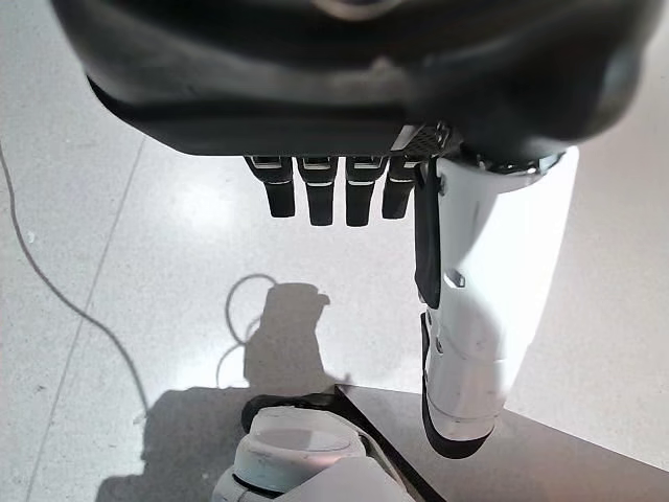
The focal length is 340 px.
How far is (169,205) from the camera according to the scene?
23.53 inches

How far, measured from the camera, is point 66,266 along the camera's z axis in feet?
1.730

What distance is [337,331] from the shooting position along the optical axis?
579mm

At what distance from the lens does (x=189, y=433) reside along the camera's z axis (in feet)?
1.582

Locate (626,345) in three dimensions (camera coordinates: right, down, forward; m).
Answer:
(0.569, 0.199, 0.681)

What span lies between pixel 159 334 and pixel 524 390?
2.037 feet

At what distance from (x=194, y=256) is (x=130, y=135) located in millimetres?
272

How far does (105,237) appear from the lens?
55.4 centimetres

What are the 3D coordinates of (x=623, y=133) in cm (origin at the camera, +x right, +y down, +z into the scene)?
(75.6, -30.6, 91.4)

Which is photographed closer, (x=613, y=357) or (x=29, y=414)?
(x=29, y=414)

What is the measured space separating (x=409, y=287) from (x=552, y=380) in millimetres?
311

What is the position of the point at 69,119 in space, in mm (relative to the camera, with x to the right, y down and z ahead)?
(-499, -231, 617)

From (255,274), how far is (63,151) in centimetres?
40.1

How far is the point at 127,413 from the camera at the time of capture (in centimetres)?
47.5

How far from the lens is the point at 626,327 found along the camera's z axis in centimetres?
69.7

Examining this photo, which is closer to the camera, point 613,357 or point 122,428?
point 122,428

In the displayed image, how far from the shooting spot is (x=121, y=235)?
0.561 meters

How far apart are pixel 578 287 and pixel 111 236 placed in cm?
88.7

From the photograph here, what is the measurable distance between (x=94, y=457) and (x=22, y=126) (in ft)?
1.853

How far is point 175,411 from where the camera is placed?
19.21 inches
